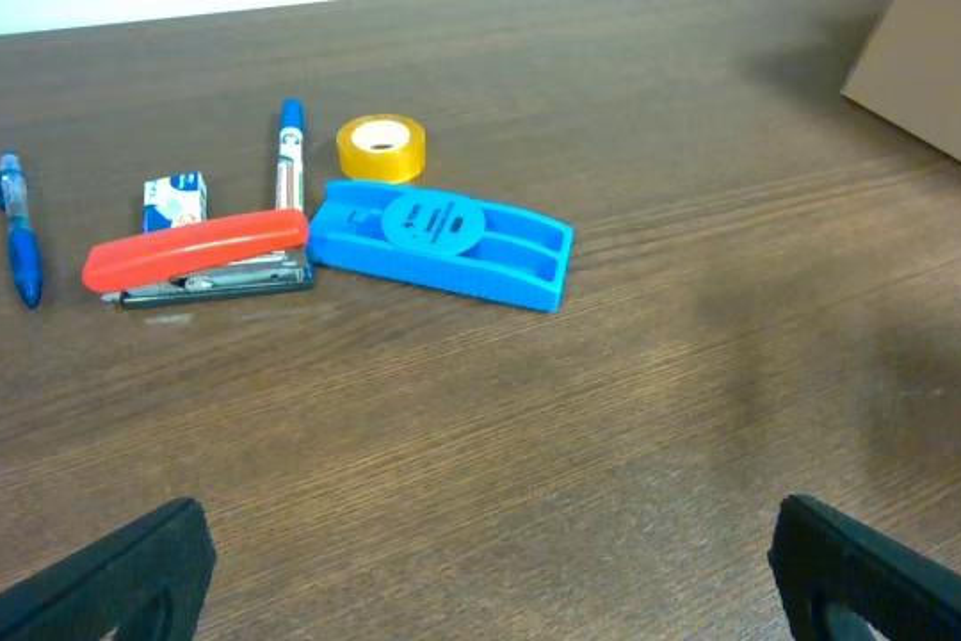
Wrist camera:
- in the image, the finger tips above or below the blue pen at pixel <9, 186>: Below
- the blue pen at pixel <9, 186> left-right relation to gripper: Left
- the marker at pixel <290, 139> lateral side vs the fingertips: Left
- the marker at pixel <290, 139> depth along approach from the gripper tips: 12.0 inches
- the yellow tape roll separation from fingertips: 12.2 inches
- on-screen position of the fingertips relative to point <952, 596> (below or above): Above
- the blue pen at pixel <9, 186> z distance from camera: 12.7 inches
